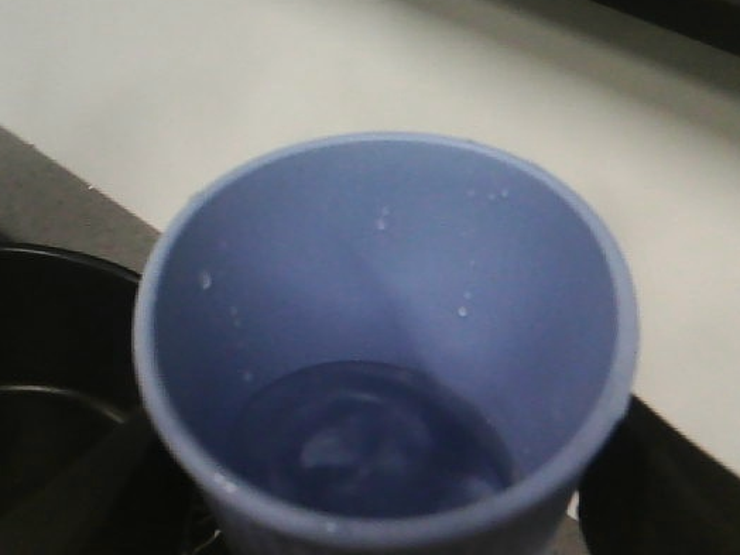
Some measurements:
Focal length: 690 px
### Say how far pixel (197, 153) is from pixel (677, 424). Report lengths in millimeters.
385 millimeters.

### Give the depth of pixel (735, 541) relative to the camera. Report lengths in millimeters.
69 millimeters.

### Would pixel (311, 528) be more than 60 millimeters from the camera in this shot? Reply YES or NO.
YES.

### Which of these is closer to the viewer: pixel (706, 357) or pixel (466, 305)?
Pixel (466, 305).

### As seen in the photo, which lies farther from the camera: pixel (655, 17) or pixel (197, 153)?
Pixel (197, 153).

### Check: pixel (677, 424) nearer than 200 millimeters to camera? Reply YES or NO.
NO.

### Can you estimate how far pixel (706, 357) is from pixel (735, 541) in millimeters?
345 millimeters.

